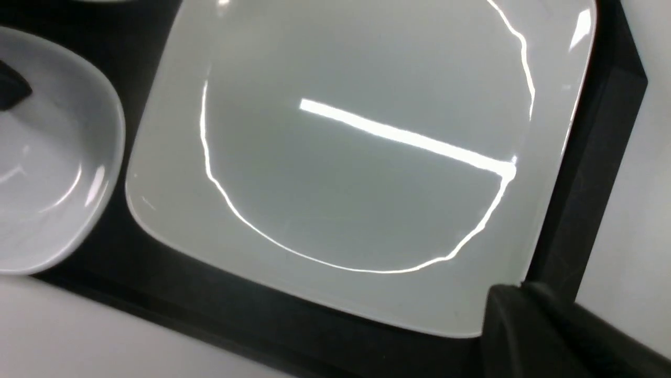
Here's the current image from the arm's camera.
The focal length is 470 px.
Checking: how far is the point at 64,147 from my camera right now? 28.4 centimetres
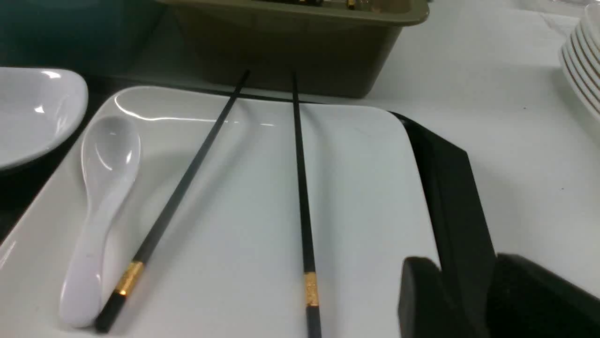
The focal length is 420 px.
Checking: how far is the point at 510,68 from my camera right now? 48.6 centimetres
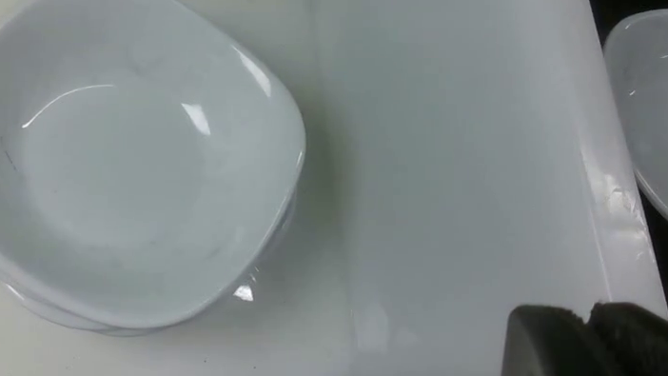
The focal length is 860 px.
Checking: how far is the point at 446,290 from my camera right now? 31.2 centimetres
